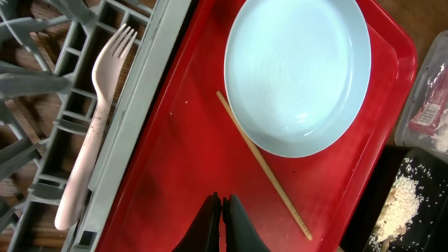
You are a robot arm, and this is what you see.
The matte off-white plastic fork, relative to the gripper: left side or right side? Left.
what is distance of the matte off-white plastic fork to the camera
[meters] 0.163 metres.
